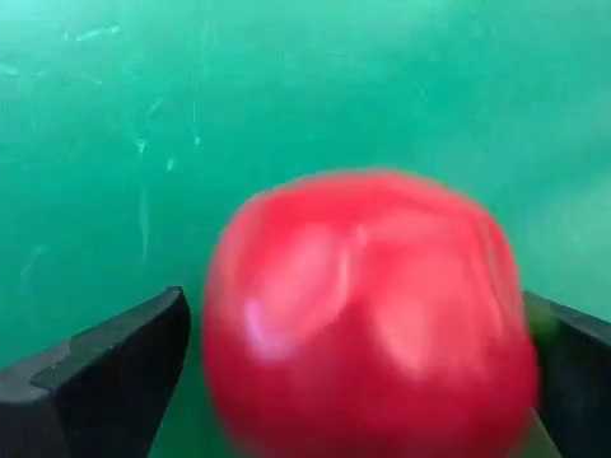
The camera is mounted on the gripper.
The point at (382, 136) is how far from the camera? ~0.151 metres
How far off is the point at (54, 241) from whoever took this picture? ~0.114 metres
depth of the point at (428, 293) ~0.080 metres
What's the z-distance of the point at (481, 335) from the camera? ~0.079 metres
